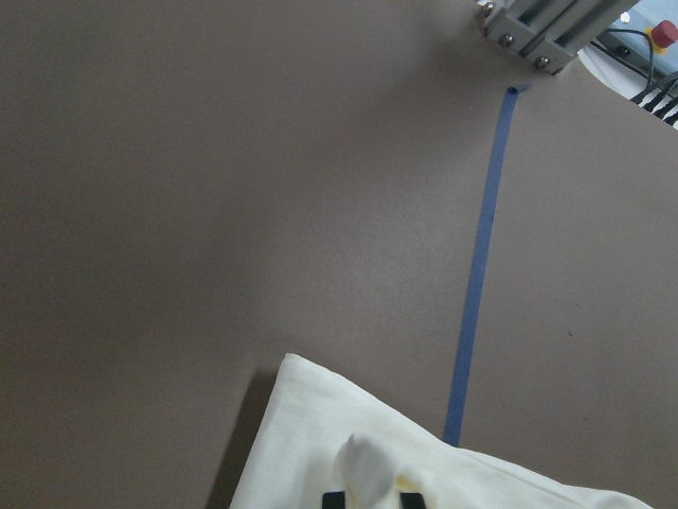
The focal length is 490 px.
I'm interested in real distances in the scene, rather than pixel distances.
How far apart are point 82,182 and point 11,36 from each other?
8.1 cm

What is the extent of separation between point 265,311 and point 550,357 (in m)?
0.179

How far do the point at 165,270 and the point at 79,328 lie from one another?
43 mm

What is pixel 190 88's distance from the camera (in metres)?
0.262

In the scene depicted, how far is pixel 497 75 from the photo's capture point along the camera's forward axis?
1.155 feet

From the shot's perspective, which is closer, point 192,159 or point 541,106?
point 192,159

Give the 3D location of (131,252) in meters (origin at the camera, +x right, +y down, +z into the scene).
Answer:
(-0.096, -0.002, 0.228)

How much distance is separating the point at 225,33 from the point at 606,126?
293 mm

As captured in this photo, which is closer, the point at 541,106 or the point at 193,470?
the point at 193,470

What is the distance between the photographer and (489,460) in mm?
251

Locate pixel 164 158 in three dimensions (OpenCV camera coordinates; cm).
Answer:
(-8.7, -4.9, 24.7)

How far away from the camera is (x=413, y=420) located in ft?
0.841

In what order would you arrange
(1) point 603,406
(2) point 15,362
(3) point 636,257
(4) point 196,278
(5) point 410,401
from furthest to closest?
(3) point 636,257, (1) point 603,406, (5) point 410,401, (4) point 196,278, (2) point 15,362

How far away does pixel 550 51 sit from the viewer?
34.9 cm

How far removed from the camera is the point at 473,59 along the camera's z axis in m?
0.347

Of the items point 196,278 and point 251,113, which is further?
point 251,113

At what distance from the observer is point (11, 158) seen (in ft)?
0.723

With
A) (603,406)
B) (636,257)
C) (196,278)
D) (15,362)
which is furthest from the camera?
(636,257)

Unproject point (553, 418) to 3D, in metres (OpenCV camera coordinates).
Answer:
(0.126, 0.095, 0.289)

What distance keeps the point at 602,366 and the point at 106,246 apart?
29.8cm

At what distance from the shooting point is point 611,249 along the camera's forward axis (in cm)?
34.8

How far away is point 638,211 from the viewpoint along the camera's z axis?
1.213 ft
